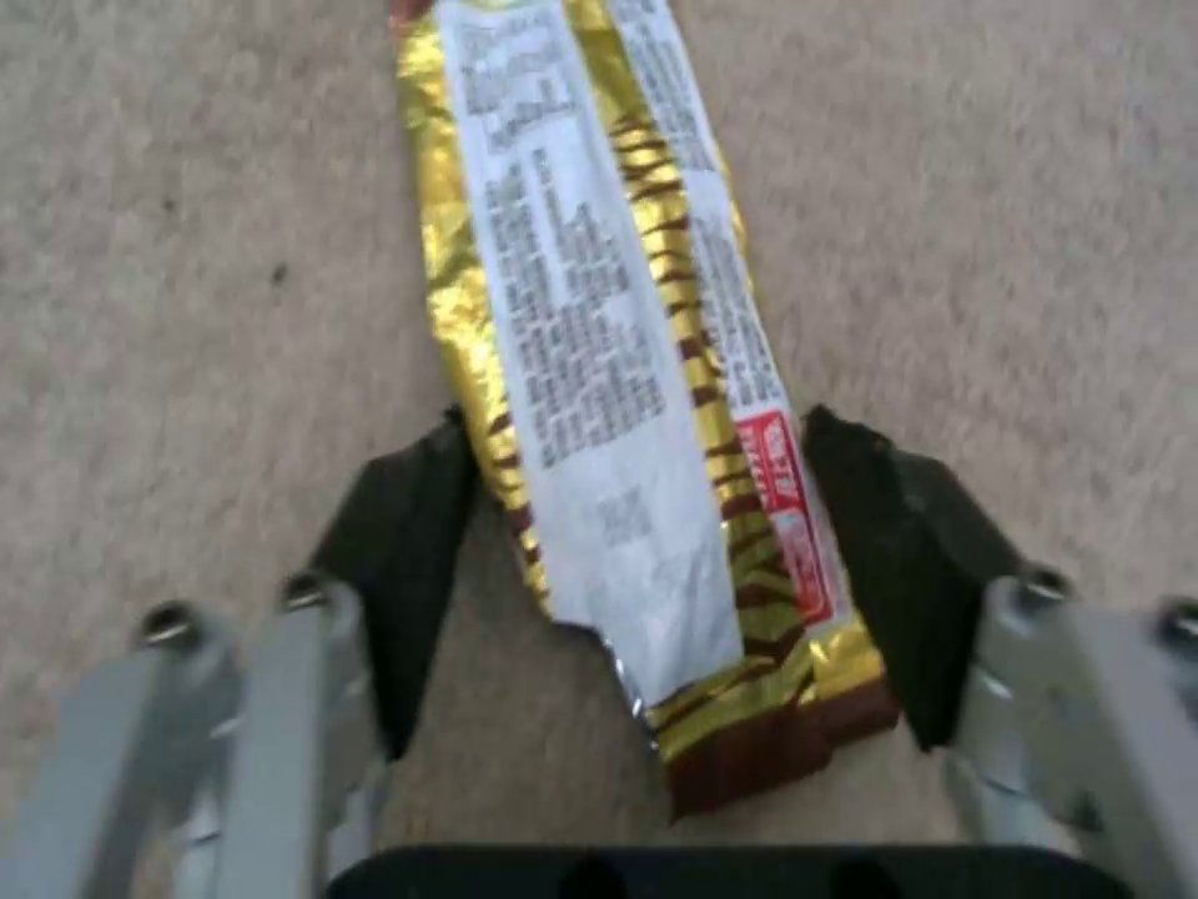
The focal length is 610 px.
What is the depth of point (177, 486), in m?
0.11
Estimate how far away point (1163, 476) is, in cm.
12.6
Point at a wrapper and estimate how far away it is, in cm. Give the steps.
Position in the image: (624, 376)
Edges: (469, 431), (763, 335)
Size in the image = sqrt((763 - 469)**2 + (431 - 335)**2) = 309 px
Actual size ~ 6.0 cm
Depth = focal length * actual size / size in the image = 610 * 6.0 / 309 = 11.8 cm
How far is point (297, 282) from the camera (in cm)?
12.5
